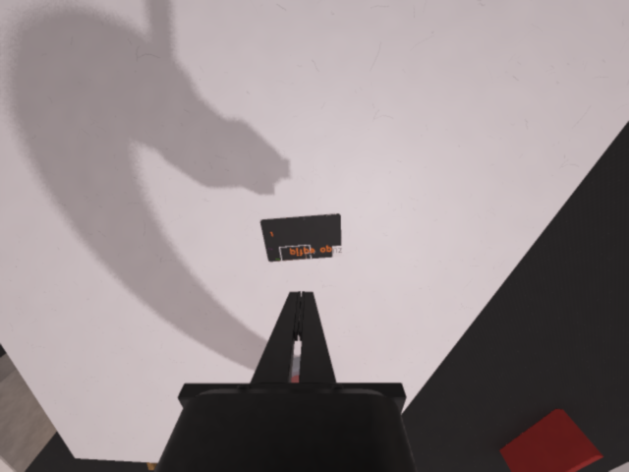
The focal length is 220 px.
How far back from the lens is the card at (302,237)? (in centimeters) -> 24.8 centimeters.
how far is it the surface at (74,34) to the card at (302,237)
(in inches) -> 9.3 inches.
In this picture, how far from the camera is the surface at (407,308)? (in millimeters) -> 303 millimeters.
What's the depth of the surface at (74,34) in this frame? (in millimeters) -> 165 millimeters.
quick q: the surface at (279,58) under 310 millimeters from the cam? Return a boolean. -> True
